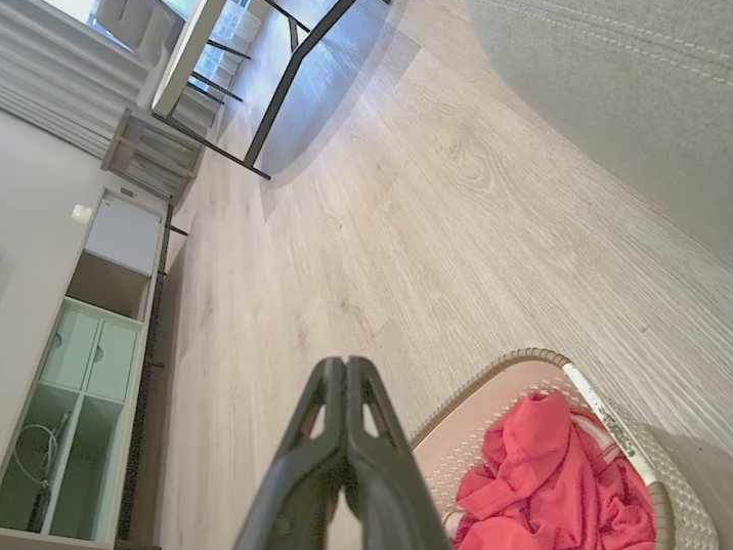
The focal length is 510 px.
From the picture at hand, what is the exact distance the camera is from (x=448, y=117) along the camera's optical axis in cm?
100.2

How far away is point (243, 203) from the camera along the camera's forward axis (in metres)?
2.08

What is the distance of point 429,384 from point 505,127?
43.8 cm

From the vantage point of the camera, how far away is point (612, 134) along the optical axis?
33.4 cm

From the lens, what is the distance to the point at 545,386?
469mm

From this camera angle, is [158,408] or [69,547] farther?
[158,408]

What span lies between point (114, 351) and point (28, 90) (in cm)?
285.1

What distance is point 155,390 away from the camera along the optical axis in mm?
2120

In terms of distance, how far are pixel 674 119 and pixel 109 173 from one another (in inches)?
164.64

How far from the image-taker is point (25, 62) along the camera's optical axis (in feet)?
11.46

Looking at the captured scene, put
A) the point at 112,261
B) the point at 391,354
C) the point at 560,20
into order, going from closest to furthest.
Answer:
the point at 560,20 < the point at 391,354 < the point at 112,261

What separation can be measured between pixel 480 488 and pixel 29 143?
13.683 ft

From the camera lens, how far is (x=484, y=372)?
1.594 ft

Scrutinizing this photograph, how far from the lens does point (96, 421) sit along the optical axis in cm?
170.1

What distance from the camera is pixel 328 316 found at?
1.10 m

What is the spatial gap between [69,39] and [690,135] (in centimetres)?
426.7

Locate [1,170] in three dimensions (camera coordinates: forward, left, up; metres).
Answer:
(3.171, 2.394, 0.686)

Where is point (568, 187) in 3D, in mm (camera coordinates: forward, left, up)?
(684, -267, 115)

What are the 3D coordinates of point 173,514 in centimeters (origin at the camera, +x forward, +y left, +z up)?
(144.1, 57.3, -71.2)

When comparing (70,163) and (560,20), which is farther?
(70,163)

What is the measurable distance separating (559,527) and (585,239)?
1.114 feet

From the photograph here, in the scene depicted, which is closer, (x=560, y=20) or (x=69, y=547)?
(x=560, y=20)

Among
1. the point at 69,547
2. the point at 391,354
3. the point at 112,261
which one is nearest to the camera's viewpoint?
the point at 391,354
